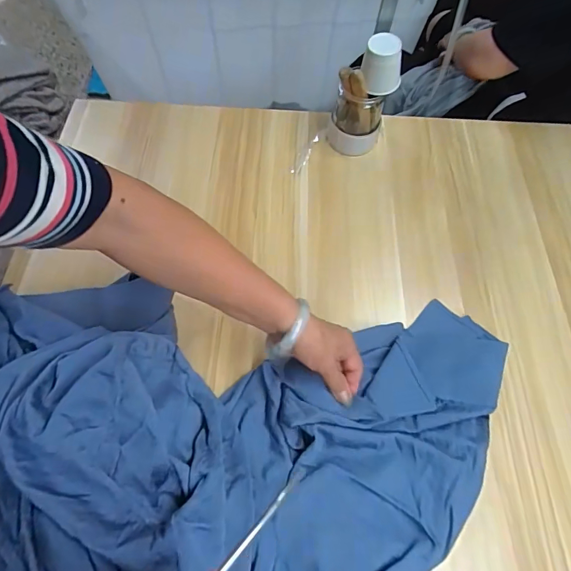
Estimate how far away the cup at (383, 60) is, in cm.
57.5
